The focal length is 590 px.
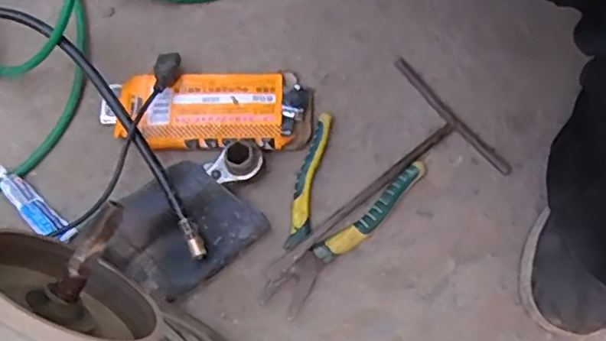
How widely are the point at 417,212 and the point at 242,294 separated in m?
0.179

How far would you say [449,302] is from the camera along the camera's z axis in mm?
523

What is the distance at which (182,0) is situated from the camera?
639 millimetres

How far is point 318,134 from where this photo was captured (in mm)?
565

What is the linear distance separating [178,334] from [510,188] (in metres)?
0.331

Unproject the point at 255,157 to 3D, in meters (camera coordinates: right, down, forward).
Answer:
(-0.043, -0.011, 0.532)

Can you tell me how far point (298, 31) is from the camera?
2.058ft

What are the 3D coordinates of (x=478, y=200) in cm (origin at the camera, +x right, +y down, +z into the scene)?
(16.6, 2.9, 55.8)

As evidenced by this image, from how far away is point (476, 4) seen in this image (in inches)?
25.12

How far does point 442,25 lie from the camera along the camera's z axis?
0.631m

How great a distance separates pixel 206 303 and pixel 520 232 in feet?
0.965

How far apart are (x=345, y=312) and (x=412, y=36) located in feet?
0.977

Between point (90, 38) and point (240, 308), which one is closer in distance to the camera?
point (240, 308)

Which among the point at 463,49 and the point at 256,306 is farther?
the point at 463,49

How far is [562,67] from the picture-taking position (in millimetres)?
608

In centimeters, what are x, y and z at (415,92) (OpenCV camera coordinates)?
(11.3, -7.9, 59.5)

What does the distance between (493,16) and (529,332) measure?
0.331 m

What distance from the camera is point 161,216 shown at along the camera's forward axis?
0.527 meters

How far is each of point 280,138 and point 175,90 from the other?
0.118 m

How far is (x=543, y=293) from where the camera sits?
495mm
